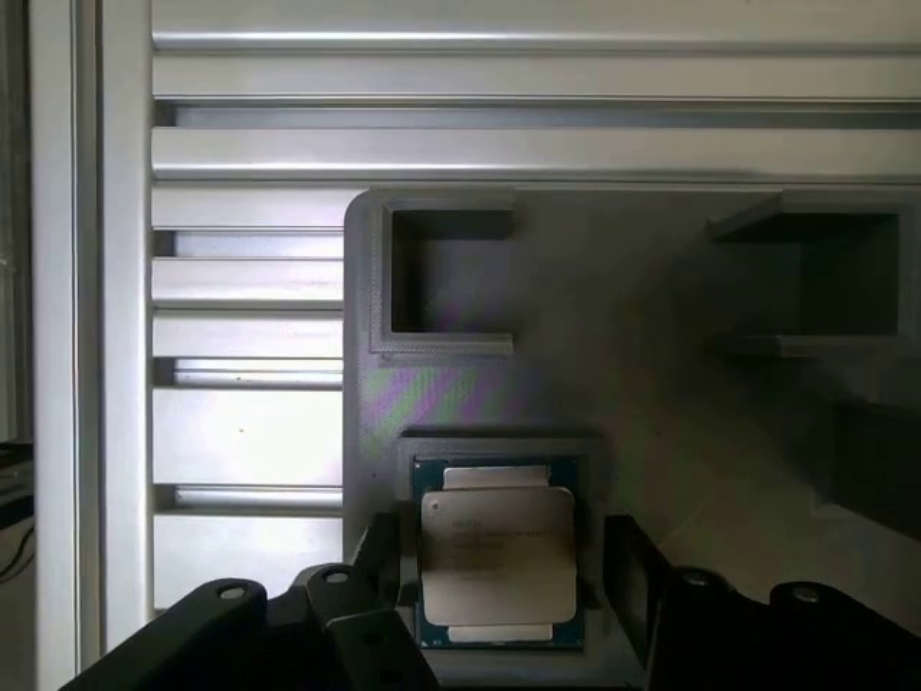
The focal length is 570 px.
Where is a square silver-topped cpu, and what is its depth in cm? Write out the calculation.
Position in the image: (500, 543)
Opposite edges: (422, 559), (574, 554)
Apparent size = √((574 − 422)² + (559 − 554)²) = 152 px
True size ≈ 4.1 cm
Distance from the camera = focal length × true size / apparent size = 570 × 4.1 / 152 = 15.4 cm
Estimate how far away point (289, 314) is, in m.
0.17
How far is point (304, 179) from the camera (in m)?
0.17
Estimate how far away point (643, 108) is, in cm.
17.2
